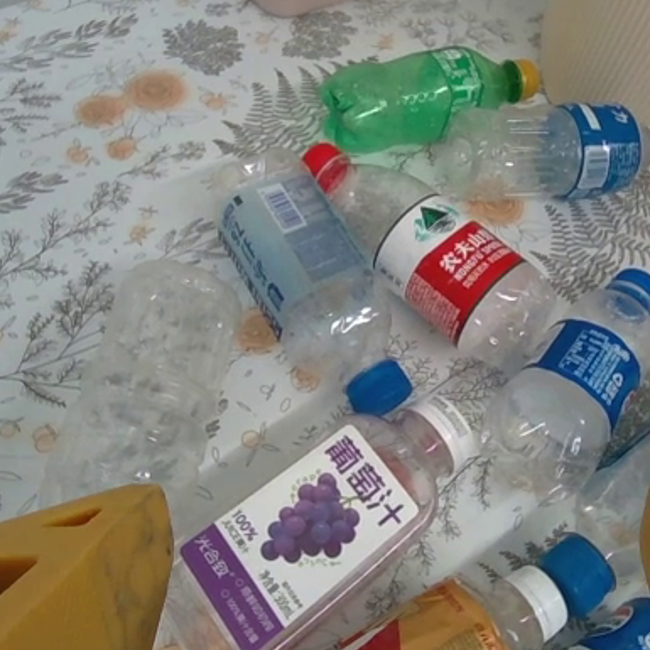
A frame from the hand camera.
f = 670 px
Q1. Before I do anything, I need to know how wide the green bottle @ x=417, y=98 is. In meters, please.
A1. 0.060 m

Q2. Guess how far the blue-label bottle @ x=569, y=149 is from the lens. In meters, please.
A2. Somewhere near 0.433 m.

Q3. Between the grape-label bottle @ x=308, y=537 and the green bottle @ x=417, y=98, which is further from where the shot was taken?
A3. The green bottle is the more distant one.

